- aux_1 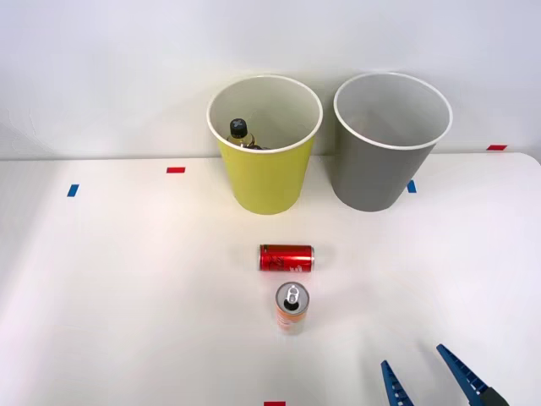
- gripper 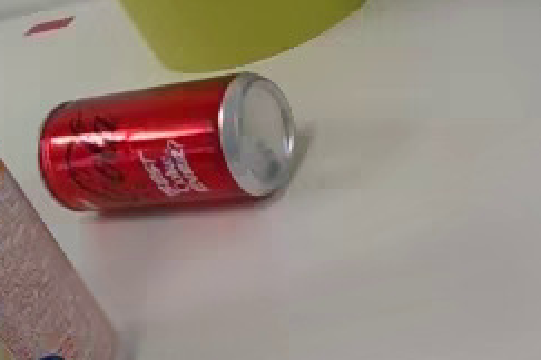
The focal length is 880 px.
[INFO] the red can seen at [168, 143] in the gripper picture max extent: 11.3 cm
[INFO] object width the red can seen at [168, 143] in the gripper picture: 5.3 cm
